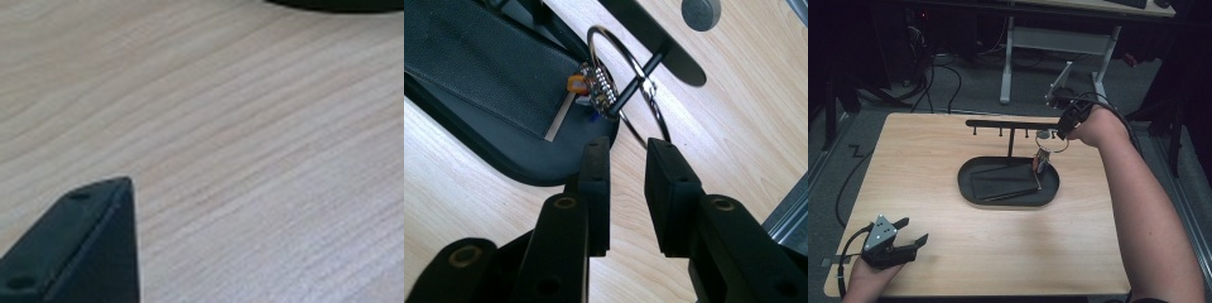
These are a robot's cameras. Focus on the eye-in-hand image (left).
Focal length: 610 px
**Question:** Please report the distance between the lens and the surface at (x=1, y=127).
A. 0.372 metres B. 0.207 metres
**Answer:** B

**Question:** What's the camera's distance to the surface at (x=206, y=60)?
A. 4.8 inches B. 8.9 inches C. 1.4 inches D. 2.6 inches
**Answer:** B

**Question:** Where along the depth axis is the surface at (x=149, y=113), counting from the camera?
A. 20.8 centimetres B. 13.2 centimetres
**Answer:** A

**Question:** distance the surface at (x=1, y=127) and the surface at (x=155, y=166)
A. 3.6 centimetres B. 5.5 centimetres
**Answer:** B

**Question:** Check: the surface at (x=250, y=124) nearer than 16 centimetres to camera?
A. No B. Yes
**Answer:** A

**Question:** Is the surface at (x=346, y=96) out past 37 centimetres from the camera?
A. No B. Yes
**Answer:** A

